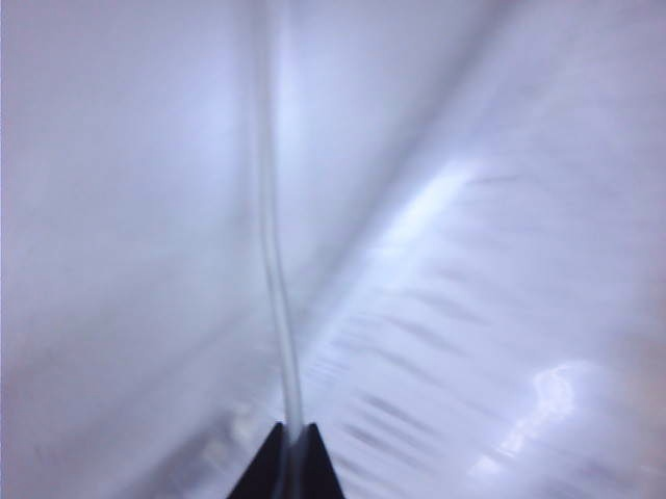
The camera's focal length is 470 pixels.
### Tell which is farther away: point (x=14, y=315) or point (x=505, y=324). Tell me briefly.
Farther: point (x=505, y=324)

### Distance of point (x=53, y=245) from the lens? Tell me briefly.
12.9 centimeters, roughly.

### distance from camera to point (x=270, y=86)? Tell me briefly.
14.1 centimeters or so.

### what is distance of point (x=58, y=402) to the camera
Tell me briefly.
It's 13.2 centimeters away.

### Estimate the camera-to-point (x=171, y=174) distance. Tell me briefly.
That's 13.5 centimeters.

